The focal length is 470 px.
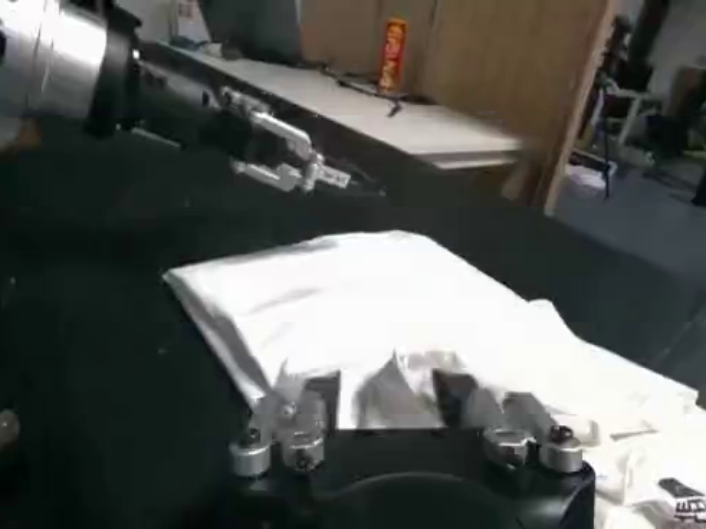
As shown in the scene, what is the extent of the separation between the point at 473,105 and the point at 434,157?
73.1 cm

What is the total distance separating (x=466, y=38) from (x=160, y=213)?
4.551 ft

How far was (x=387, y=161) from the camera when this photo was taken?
0.75 meters

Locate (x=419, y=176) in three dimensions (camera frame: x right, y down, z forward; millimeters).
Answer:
(101, -134, 712)

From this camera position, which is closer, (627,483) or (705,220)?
(627,483)

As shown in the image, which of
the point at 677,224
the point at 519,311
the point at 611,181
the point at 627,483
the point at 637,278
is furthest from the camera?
the point at 611,181

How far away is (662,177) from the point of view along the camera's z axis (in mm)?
5137

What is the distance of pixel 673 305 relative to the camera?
0.45 metres

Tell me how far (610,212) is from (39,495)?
13.864 feet

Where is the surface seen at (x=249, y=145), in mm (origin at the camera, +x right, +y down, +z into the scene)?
(-65, -74, 296)

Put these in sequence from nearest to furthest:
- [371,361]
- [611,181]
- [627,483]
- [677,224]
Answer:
[627,483]
[371,361]
[677,224]
[611,181]

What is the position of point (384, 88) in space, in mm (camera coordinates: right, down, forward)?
(105, -579, 1546)

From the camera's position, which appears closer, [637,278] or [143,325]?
[143,325]

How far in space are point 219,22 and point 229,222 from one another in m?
1.48

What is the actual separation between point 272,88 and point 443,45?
2.183ft

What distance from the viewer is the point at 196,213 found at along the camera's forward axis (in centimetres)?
46.7

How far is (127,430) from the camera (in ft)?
0.75

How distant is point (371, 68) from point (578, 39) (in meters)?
0.85

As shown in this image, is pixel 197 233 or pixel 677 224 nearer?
pixel 197 233

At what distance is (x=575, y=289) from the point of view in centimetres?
44.6

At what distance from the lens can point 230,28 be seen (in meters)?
1.66

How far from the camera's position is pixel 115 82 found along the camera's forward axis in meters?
0.26

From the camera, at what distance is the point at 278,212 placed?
0.50 meters
